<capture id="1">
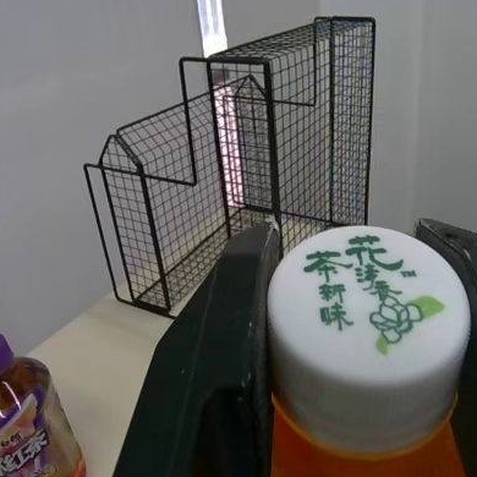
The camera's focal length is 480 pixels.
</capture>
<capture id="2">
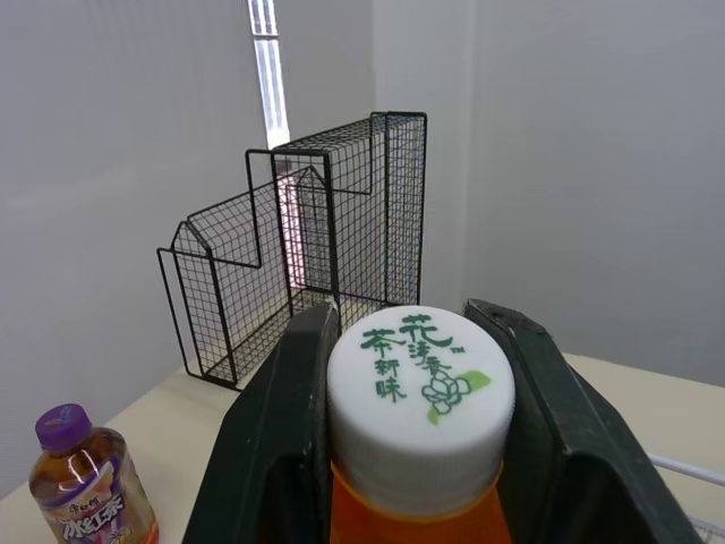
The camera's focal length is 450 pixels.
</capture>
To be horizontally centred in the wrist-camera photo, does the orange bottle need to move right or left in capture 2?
right

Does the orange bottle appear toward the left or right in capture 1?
left

